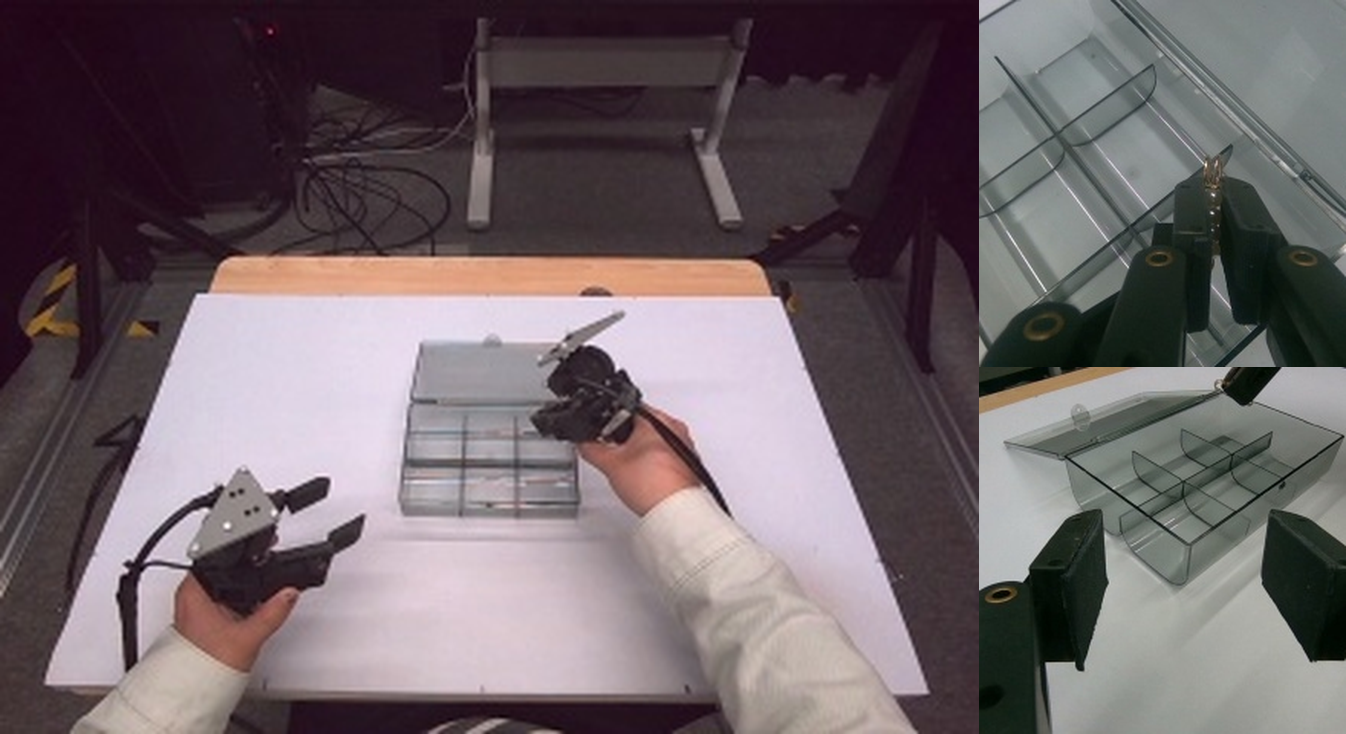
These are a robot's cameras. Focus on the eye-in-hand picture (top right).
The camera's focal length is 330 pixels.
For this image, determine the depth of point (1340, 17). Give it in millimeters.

197 mm

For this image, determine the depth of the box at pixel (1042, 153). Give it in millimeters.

164 mm

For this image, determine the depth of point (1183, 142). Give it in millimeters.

178 mm

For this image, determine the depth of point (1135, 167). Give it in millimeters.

177 mm

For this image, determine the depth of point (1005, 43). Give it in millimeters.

173 mm

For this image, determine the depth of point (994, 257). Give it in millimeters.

170 mm

